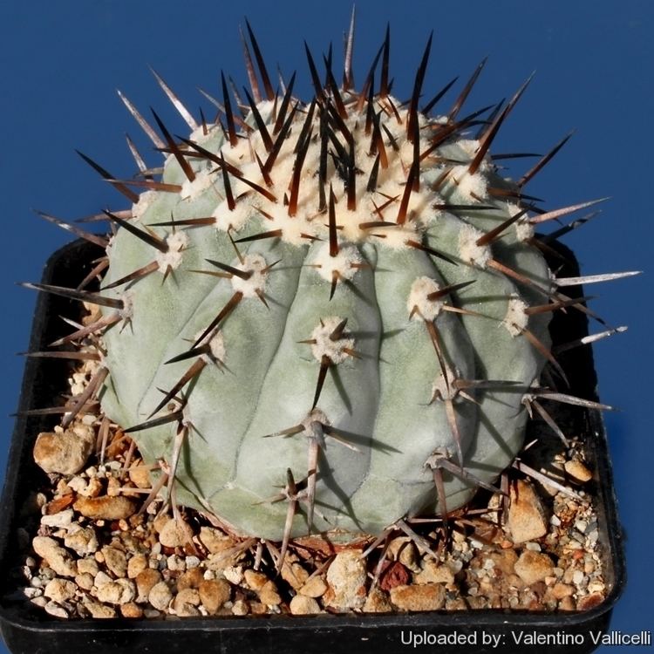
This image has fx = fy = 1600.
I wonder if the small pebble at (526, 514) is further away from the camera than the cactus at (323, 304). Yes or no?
Yes
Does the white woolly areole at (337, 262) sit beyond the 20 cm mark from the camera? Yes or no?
Yes
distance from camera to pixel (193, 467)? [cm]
25.7
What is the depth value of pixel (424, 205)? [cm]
24.8
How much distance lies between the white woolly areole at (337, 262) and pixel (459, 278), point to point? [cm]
2.2
